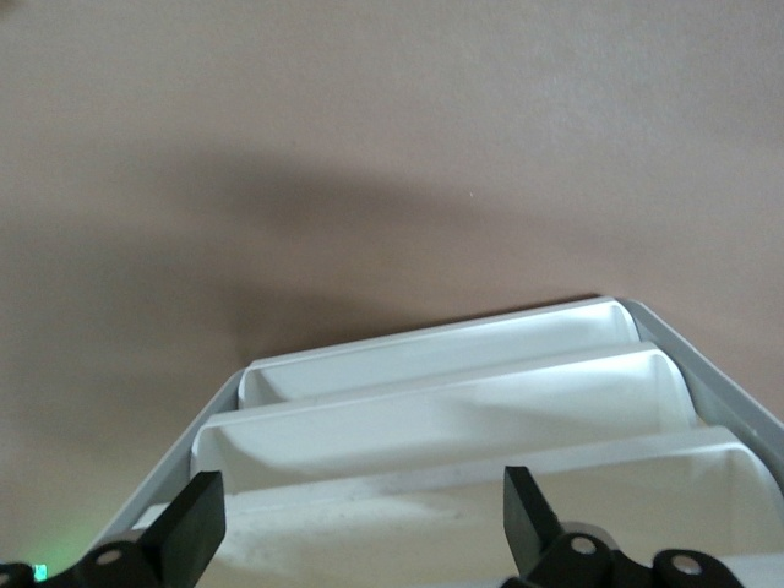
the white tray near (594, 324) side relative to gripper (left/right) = right
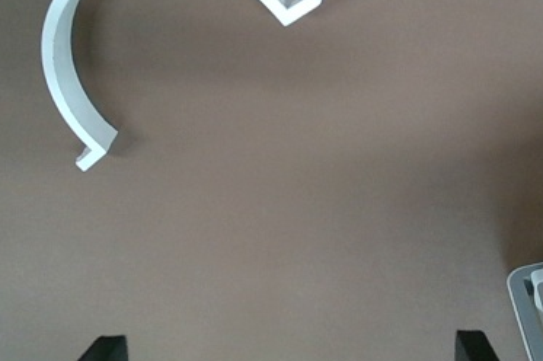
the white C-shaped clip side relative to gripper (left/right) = left
